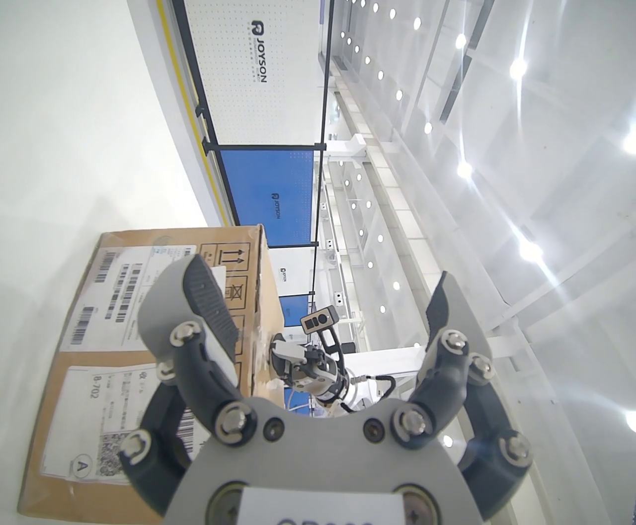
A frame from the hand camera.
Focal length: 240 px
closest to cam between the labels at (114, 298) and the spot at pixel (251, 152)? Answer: labels at (114, 298)
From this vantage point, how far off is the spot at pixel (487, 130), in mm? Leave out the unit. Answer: 4173
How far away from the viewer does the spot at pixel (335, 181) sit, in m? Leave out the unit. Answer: 8.158
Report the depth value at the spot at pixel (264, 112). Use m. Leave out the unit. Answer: 2.057
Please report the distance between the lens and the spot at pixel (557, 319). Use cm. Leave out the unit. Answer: 339.6
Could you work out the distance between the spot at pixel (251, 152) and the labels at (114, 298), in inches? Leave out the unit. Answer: 97.3
